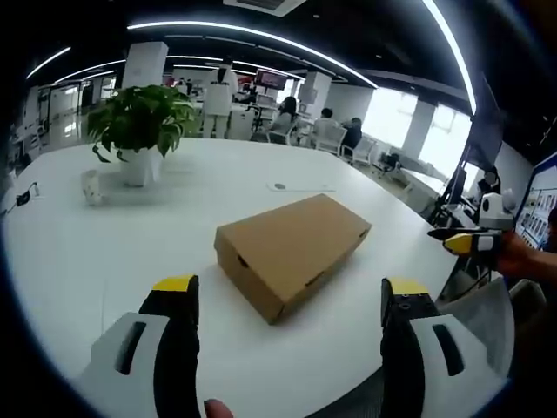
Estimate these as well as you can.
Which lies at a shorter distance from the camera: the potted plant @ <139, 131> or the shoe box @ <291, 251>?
It looks like the shoe box is nearer.
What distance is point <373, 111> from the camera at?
I'd say 5.16 m.
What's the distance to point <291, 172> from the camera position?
Looks like 0.80 m.
